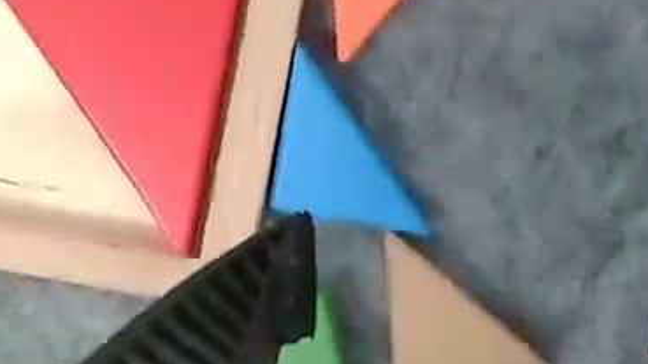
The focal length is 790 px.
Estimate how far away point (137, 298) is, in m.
0.174
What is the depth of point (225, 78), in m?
0.161
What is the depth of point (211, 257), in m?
0.165
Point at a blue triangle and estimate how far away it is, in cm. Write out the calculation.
Pixel: (331, 171)
Edges: (271, 204), (366, 137)
Span in the image = sqrt((366 - 271)**2 + (204 - 137)**2) = 116 px
True span ~ 2.4 cm
Depth = focal length * true span / span in the image = 790 * 2.4 / 116 = 16.3 cm
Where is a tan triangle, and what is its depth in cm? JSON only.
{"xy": [448, 342], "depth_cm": 17.1}
